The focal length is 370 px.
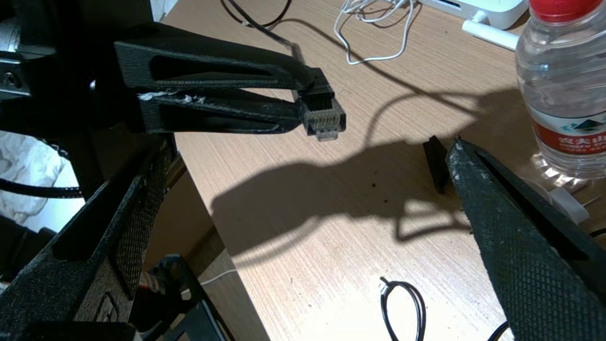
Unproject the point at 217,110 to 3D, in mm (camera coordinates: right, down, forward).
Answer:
(-33, -23, 141)

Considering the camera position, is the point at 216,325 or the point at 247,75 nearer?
the point at 247,75

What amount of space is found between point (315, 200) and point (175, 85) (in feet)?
1.151

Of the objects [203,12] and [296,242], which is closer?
[296,242]

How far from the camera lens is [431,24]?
0.472 metres

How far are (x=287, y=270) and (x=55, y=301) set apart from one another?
0.413 metres

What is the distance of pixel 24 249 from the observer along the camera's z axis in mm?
392

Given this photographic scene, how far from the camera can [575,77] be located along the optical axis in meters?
0.226

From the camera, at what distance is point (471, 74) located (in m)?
0.415

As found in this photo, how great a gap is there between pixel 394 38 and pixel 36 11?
1.485 feet

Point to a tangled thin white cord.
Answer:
(369, 27)

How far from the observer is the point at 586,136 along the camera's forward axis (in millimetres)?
270

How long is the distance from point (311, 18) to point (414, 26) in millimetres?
207

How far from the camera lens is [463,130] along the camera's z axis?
39.5 centimetres

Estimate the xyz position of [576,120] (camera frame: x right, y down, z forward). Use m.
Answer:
(0.184, -0.034, 0.257)

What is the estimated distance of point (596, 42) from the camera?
0.682 feet

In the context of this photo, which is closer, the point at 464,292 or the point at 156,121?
the point at 156,121

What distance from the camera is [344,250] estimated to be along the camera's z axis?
42.5 centimetres
